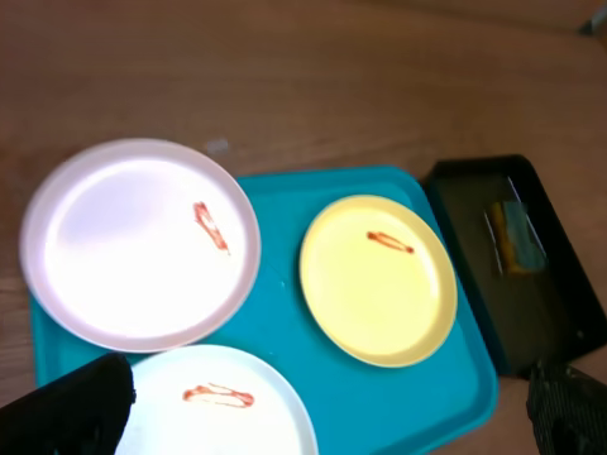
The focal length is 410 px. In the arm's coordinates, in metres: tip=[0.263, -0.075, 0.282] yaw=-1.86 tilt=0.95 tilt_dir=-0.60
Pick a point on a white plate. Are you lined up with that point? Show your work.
White plate: at (175, 425)
Going straight down, the gripper lands at: (193, 402)
Gap right in the image ≈ -0.011 m
Gap up in the image ≈ -0.018 m
Image right, in the arm's axes = (cos(yaw), sin(yaw)) = (cos(-1.86), sin(-1.86)) = (-0.285, -0.958)
Image up, in the arm's axes = (-sin(yaw), cos(yaw)) = (0.958, -0.285)
Move = gap right * image right + gap up * image up = -0.011 * (-0.285, -0.958) + (-0.018) * (0.958, -0.285) = (-0.014, 0.016) m
New position = tip + move = (0.263, -0.075) + (-0.014, 0.016) = (0.249, -0.059) m
Distance to move = sqrt((-0.014)^2 + 0.016^2) = 0.021 m
Lined up (within 0.02 m)? 0.021 >= 0.02, so no
